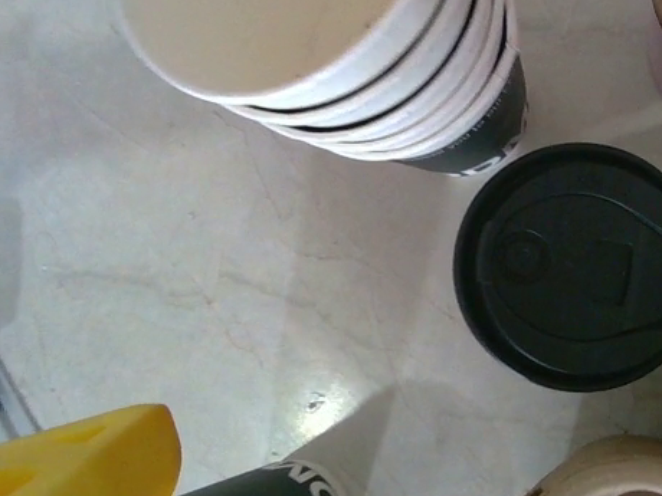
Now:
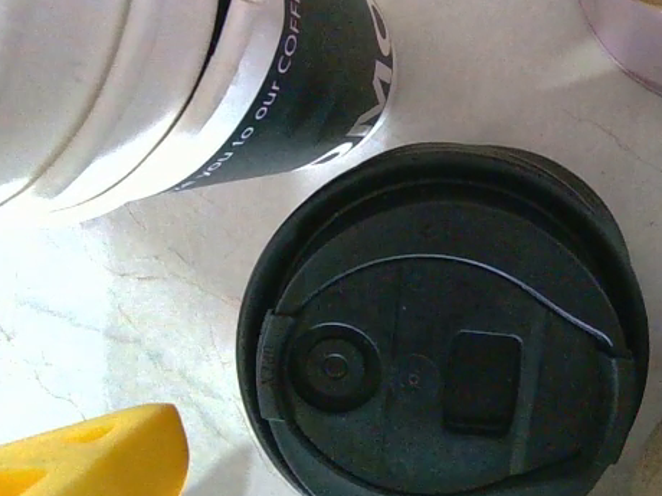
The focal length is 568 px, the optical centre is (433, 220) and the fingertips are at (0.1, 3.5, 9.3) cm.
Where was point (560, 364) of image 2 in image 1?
[655, 262]
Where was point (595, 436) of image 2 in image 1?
out of view
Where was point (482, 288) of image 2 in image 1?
[611, 214]
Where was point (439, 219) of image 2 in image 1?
[587, 173]
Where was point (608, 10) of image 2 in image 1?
out of view
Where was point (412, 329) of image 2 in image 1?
[569, 236]
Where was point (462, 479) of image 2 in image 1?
[596, 330]
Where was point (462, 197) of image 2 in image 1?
[599, 163]
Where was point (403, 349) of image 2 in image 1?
[564, 247]
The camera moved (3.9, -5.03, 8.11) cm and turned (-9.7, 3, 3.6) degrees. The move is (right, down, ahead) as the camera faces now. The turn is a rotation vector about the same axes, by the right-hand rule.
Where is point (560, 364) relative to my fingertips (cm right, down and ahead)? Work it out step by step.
In image 1: (655, 262)
Lens distortion: small
With the camera's turn undone = (655, 262) rotated by (9.7, -3, -3.6) degrees = (621, 153)
Parallax in y = 153 - 364 = -211 px
Pixels from centre = 153 - 220 = -67 px
Depth = (focal length * move down - pixels from centre * move ahead) / parallax = (568 * (-5.03) - (-67) * 8.11) / (-211) = (-2857.04 - (-543.37)) / (-211) = -2313.67 / (-211) = 11.0 cm
Right of the camera = (x - centre x) * depth / focal length = (560 - 433) * 11.0 / 568 = 2.5 cm
Down from the camera = (y - centre y) * depth / focal length = (364 - 220) * 11.0 / 568 = 2.8 cm
From the fingertips = (right, down, depth) - fingertips = (2.5, 2.8, 11.0) - (0.1, 3.5, 9.3) = (2.4, -0.7, 1.7) cm
Would closing now pinch that exact spot? no
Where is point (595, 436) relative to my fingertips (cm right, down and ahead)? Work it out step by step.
In image 1: out of view, so can't triangulate
Depth by eye ~ 10.8 cm
Right of the camera = (x - centre x) * depth / focal length = (595 - 433) * 10.8 / 568 = 3.1 cm
Down from the camera = (y - centre y) * depth / focal length = (436 - 220) * 10.8 / 568 = 4.1 cm
From the fingertips = (right, down, depth) - fingertips = (3.1, 4.1, 10.8) - (0.1, 3.5, 9.3) = (3.0, 0.6, 1.5) cm
Would closing now pinch that exact spot? maybe
